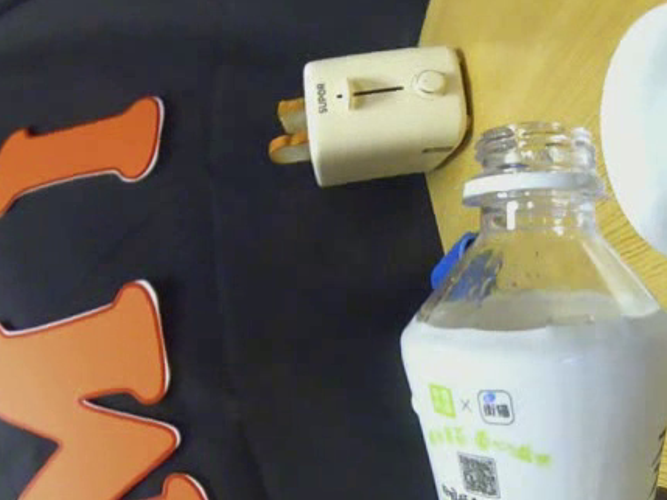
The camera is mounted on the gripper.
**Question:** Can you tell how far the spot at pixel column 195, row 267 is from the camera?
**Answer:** It's about 589 mm away.

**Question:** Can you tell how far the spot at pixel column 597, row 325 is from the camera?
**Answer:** It's about 72 mm away.

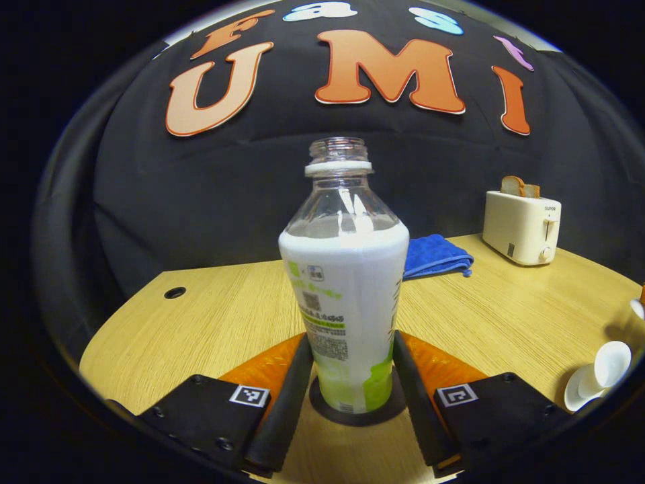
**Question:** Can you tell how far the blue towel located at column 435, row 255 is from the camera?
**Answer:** It's about 348 mm away.

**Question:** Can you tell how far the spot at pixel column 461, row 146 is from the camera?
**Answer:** It's about 371 mm away.

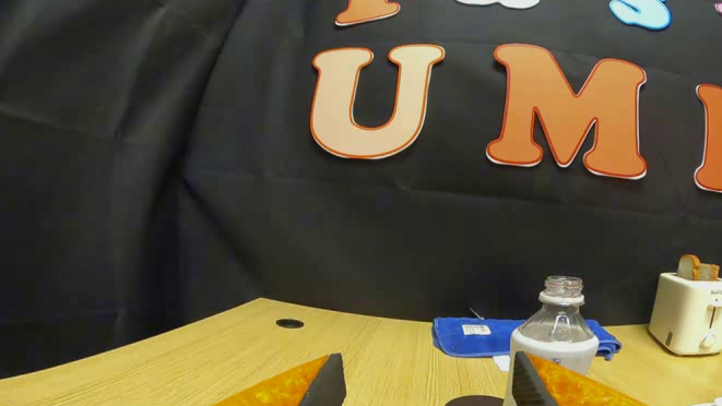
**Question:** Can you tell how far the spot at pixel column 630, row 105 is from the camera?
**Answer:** It's about 571 mm away.

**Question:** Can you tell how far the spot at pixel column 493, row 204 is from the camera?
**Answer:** It's about 662 mm away.

